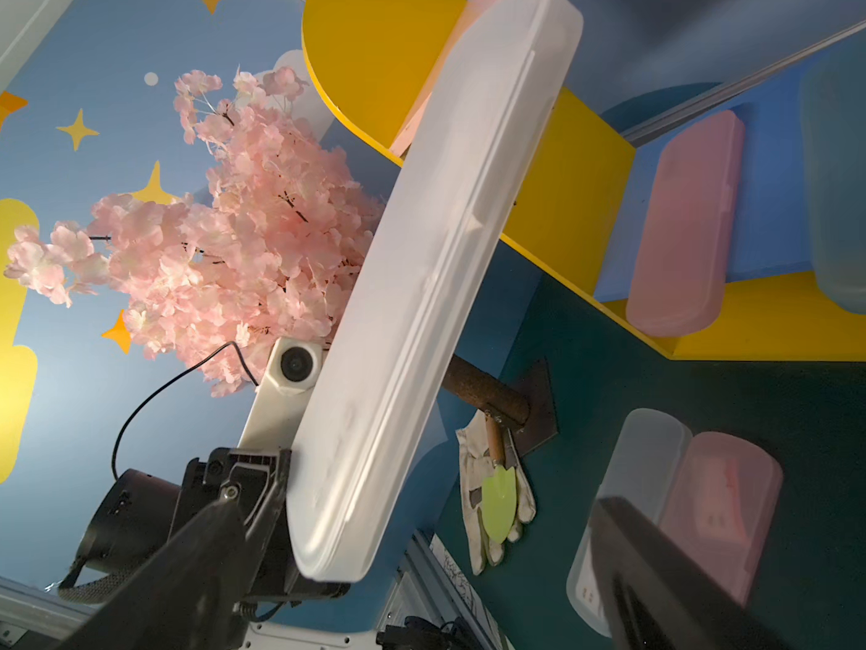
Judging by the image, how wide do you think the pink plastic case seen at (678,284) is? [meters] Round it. ~0.08 m
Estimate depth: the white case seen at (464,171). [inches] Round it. ~6 in
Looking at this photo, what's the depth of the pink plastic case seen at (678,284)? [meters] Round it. ~0.35 m
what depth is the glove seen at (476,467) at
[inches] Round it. ~28 in
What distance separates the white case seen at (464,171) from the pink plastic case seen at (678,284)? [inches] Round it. ~12 in
